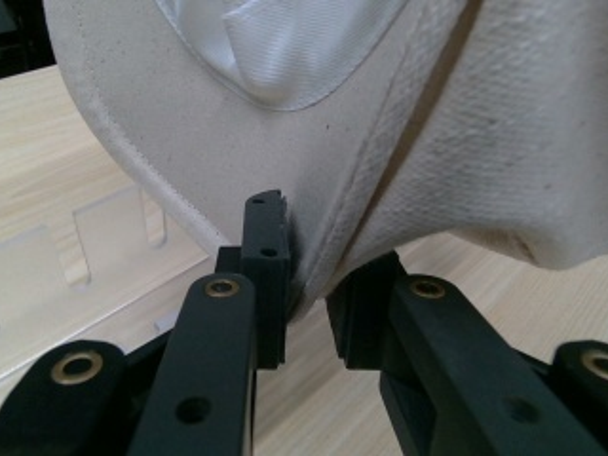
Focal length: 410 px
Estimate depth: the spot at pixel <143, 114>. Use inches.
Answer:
5.6 in.
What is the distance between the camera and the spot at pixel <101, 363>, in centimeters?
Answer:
5.8 cm.
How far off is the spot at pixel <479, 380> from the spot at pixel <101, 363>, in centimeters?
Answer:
5.3 cm.
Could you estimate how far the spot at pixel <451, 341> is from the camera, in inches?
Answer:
2.6 in.
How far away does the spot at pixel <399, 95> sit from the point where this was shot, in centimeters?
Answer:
5.9 cm.
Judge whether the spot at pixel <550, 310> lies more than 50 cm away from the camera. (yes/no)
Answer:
No.
